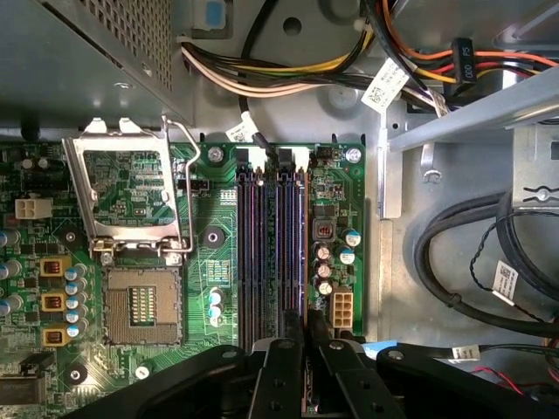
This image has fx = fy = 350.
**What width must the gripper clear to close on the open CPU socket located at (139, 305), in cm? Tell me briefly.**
For the open CPU socket located at (139, 305), the width is 4.0 centimetres.

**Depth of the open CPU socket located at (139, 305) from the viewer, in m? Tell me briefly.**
The open CPU socket located at (139, 305) lies at roughly 0.182 metres from the camera.

